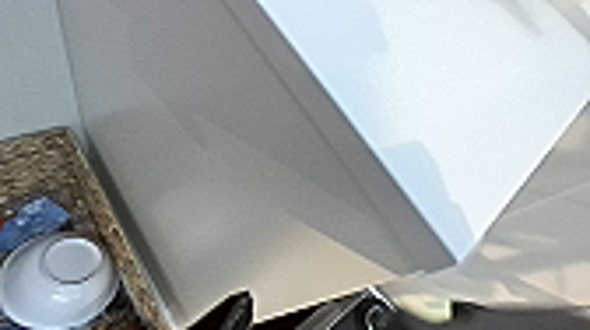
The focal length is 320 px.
Q1. is pixel column 71, row 289 closer than 200 mm to the camera
(Y/N)
A1. N.

Q2. What depth would a depth sensor at the camera report for pixel column 107, row 286? Reply in plain English.
A2. Seen from the camera, pixel column 107, row 286 lies at a depth of 559 mm.

Q3. In this picture, how far from the camera is pixel column 50, row 212? Reply in plain English.
A3. In camera coordinates, pixel column 50, row 212 has a depth of 597 mm.

Q4. How far is pixel column 71, row 289 located from pixel column 19, row 198? Reply in plain English.
A4. The direct distance between pixel column 71, row 289 and pixel column 19, row 198 works out to 221 mm.

Q5. depth from camera for pixel column 121, row 286
Reply in plain English.
A5. The distance between the lens and pixel column 121, row 286 is 592 mm.

Q6. How far back from the lens is pixel column 19, row 198? Reply in plain English.
A6. From the viewpoint of this photo, pixel column 19, row 198 is 594 mm away.

